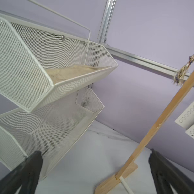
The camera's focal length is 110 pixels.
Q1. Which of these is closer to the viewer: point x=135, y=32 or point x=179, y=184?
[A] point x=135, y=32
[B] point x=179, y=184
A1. B

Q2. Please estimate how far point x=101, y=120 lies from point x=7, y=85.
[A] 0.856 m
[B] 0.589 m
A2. B

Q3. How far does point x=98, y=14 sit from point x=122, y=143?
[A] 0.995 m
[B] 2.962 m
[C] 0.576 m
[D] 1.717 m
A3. C

